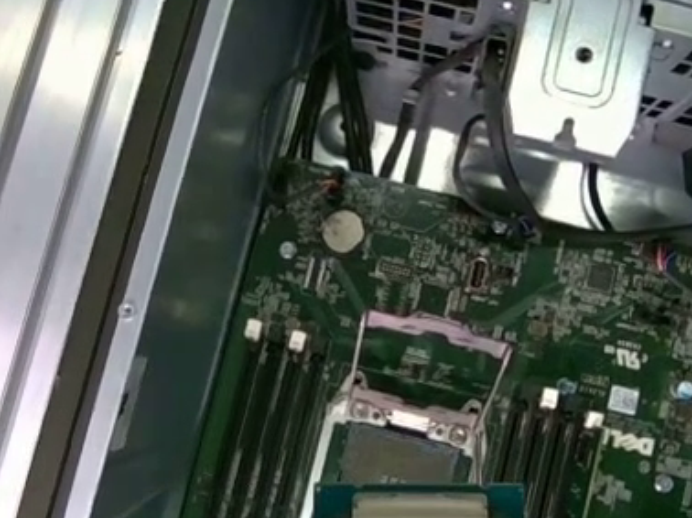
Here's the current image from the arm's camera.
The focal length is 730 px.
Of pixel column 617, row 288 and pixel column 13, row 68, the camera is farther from pixel column 13, row 68.
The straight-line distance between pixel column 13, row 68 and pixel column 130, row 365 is 26.3 cm.
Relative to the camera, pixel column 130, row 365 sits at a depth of 19.4 cm.
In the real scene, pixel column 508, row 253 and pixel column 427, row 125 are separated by 7.8 cm, point to point.
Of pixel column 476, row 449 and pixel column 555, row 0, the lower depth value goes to pixel column 555, row 0.
